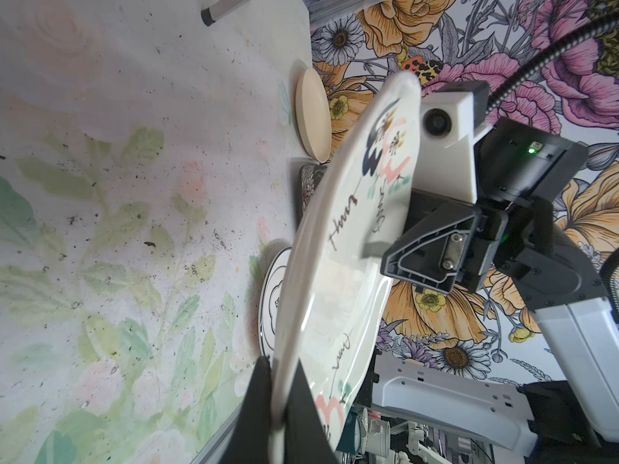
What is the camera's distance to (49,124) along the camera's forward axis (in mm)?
158

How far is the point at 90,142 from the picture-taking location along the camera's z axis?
7.18 inches

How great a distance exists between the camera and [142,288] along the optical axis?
22.2 cm

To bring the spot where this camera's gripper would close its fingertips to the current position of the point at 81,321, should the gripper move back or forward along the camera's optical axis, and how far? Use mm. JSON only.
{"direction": "forward", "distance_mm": 81}

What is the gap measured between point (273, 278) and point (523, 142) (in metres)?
0.341

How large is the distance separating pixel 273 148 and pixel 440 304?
0.565 meters

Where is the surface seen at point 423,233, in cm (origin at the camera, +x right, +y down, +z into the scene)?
(7.6, 0.0, 18.8)

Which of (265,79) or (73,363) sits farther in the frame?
(265,79)

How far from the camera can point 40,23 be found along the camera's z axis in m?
0.153

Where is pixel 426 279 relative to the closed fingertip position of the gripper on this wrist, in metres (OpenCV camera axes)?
(0.100, -0.015, 0.117)

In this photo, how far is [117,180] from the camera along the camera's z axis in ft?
0.660

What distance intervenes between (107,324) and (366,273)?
7.99 inches

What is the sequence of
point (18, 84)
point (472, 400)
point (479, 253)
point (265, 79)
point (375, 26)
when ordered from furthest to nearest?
point (375, 26), point (265, 79), point (472, 400), point (479, 253), point (18, 84)

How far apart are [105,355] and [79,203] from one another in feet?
0.374

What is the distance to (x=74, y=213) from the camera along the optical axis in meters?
0.173

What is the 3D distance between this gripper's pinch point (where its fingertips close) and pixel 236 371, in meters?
0.294

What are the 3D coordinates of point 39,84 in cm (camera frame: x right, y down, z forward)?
(-18.3, -9.4, 15.3)

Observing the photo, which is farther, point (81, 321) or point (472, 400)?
point (472, 400)

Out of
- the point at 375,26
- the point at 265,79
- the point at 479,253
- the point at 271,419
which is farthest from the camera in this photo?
the point at 375,26

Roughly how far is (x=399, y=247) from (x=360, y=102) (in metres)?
0.642

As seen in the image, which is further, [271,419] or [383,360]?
[383,360]

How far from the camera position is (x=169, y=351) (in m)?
0.248

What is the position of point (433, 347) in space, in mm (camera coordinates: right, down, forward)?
(319, 280, 737)

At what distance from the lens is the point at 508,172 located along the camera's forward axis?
25.1 centimetres

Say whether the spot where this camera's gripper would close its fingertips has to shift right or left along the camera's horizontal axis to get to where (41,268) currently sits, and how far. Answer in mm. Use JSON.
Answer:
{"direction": "left", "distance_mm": 167}

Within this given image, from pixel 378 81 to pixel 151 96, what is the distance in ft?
2.038

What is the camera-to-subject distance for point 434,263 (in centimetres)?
21.4
